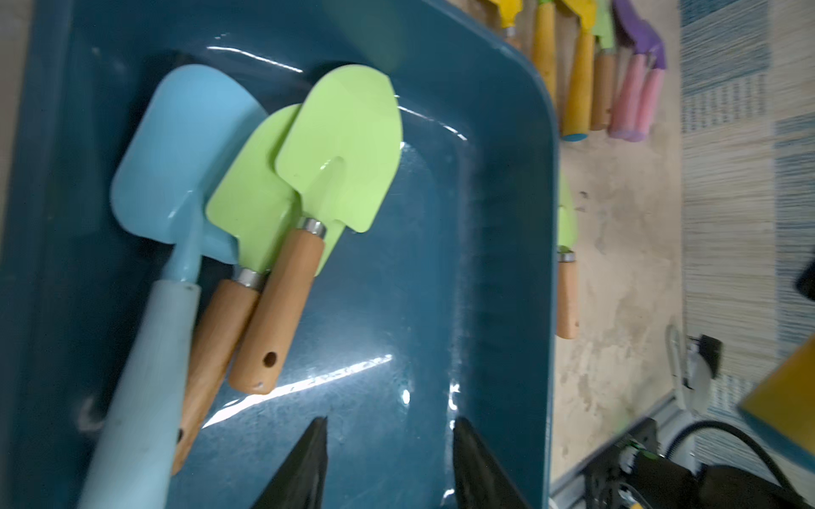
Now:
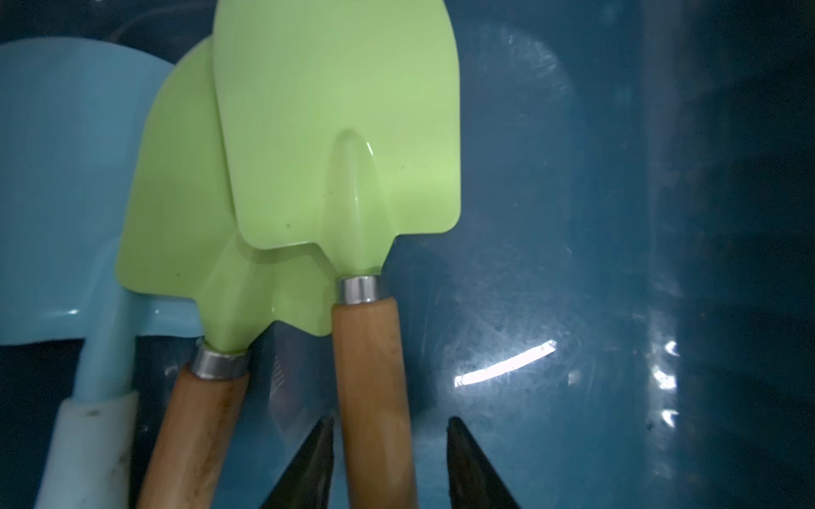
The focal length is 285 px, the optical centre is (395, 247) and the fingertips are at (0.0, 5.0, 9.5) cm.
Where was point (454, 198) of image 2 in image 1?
[373, 214]
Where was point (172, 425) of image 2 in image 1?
[223, 312]
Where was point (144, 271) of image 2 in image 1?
[221, 211]
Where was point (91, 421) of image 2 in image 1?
[188, 293]
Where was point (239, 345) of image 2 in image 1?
[263, 271]
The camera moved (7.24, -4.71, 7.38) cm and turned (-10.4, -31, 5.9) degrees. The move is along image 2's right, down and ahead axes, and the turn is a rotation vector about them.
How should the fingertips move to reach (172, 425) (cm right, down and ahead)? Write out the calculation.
Match in image 1: (223, 312)
Lens distortion: small
Corrected for the turn = (223, 312) rotated by (10.4, 31, -5.9) degrees = (400, 260)
Shift in x = 400 - 172 = 228 px
Pixels from centre = 400 - 395 = 5 px
Depth = (focal length * move right - pixels from centre * move ahead) / shift = (285 * 7.24 - 5 * 7.38) / 228 = (2063.4 - 36.9) / 228 = 2026.5 / 228 = 8.9 cm
Right of the camera: about -6.9 cm
Down from the camera: about 5.2 cm
From the fingertips = (right, down, depth) - fingertips = (-6.9, 5.2, 8.9) - (0.0, 5.0, 9.5) = (-6.9, 0.2, -0.6) cm
If I closed now, would that point be between the fingertips? no
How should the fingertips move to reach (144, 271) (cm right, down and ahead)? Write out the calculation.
Match in image 1: (221, 211)
Lens distortion: small
Corrected for the turn = (221, 211) rotated by (10.4, 31, -5.9) degrees = (386, 174)
Shift in x = 386 - 144 = 242 px
Pixels from centre = 386 - 395 = -9 px
Depth = (focal length * move right - pixels from centre * move ahead) / shift = (285 * 7.24 - (-9) * 7.38) / 242 = (2063.4 - (-66.42)) / 242 = 2129.82 / 242 = 8.8 cm
Right of the camera = (x - centre x) * depth / focal length = (144 - 395) * 8.8 / 285 = -7.8 cm
Down from the camera = (y - centre y) * depth / focal length = (271 - 247) * 8.8 / 285 = 0.7 cm
From the fingertips = (right, down, depth) - fingertips = (-7.8, 0.7, 8.8) - (0.0, 5.0, 9.5) = (-7.8, -4.3, -0.7) cm
If I closed now, would that point be between the fingertips? no
